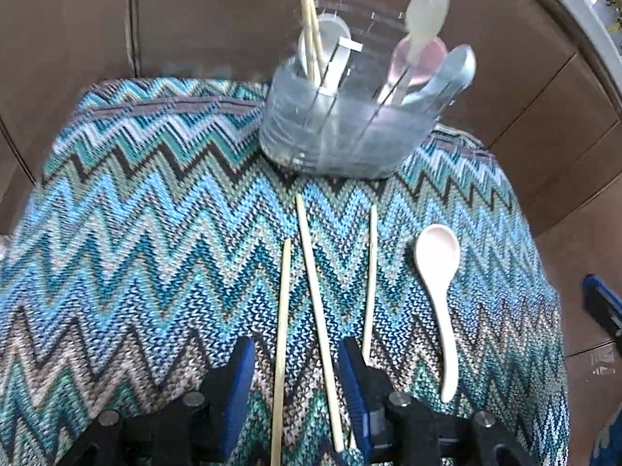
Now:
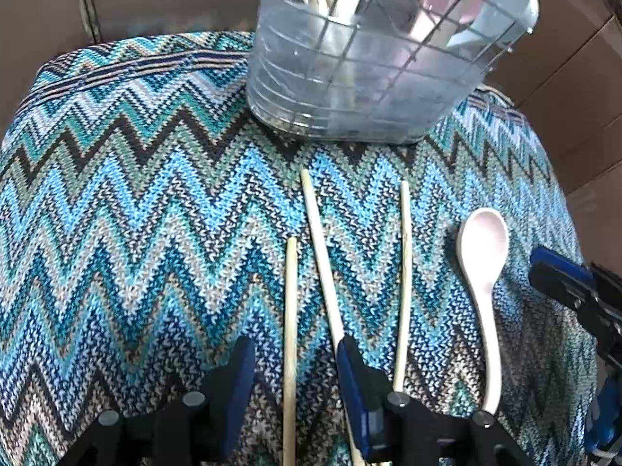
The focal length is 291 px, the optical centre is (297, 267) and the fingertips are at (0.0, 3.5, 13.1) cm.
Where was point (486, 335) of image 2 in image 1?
[441, 325]
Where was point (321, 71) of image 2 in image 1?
[313, 124]
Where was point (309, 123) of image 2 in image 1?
[303, 161]
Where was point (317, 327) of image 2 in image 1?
[303, 304]
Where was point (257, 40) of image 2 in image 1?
[269, 96]
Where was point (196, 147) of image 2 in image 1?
[220, 173]
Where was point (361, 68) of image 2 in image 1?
[342, 122]
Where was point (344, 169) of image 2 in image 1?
[328, 196]
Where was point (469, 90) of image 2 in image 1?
[426, 135]
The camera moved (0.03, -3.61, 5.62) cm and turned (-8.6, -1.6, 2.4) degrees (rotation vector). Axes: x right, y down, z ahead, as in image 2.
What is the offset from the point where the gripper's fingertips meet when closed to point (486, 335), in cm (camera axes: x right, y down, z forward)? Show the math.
Match in image 1: (441, 325)
Lens distortion: too large to triangulate
Depth ≈ 16.0 cm
Right of the camera ≈ 12.6 cm
Down from the camera ≈ 4.5 cm
Offset = (right, down, depth) − fingertips = (12.6, 4.5, 16.0) − (0.0, 3.5, 13.1) = (12.6, 1.0, 2.9) cm
Between the fingers? no
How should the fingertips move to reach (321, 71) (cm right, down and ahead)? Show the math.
Match in image 1: (313, 124)
Lens distortion: too large to triangulate
Depth ≈ 11.7 cm
Right of the camera ≈ 1.2 cm
Down from the camera ≈ -9.5 cm
Offset = (right, down, depth) − fingertips = (1.2, -9.5, 11.7) − (0.0, 3.5, 13.1) = (1.2, -13.0, -1.4) cm
Between the fingers? no
